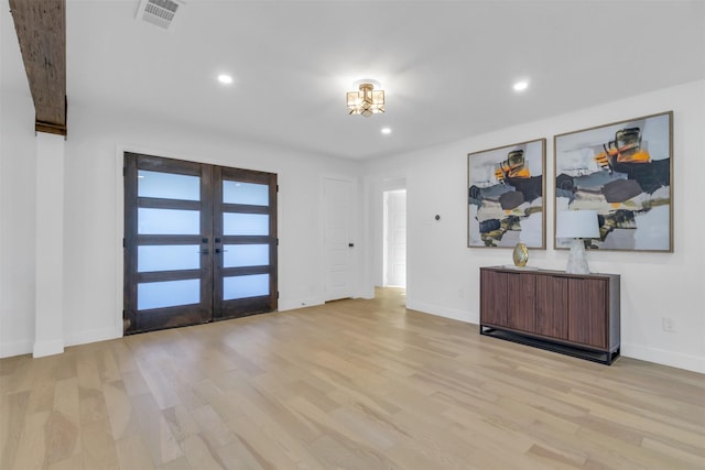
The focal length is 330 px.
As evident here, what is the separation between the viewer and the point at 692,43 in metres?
2.35

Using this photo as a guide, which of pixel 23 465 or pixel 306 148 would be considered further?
pixel 306 148

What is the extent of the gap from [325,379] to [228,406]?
2.52ft

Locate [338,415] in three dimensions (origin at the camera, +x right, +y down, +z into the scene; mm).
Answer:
(-90, 1182, 2139)

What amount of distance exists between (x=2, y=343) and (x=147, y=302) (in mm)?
1234

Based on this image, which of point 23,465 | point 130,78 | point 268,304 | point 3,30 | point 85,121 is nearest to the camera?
point 23,465

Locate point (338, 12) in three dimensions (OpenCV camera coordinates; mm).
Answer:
(-86, -1390, 2041)

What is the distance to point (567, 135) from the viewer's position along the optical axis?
143 inches

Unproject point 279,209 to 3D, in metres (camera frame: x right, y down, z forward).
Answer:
(-1.16, -0.40, 5.20)

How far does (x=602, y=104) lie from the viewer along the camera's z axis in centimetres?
338

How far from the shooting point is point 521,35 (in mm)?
2273

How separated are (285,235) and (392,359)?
9.34 feet

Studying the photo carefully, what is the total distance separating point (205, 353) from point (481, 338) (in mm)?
3020

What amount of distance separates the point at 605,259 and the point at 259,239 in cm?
434

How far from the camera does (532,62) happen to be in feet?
8.55

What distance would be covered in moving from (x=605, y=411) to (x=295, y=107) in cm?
372

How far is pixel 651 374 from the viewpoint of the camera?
278 centimetres

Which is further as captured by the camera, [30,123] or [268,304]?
[268,304]

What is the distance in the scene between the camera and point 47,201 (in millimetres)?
3273

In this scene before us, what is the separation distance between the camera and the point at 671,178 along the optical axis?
2.98 m

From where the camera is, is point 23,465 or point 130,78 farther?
point 130,78

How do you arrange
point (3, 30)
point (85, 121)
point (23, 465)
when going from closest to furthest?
point (23, 465) → point (3, 30) → point (85, 121)

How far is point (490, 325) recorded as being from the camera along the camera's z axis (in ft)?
12.7
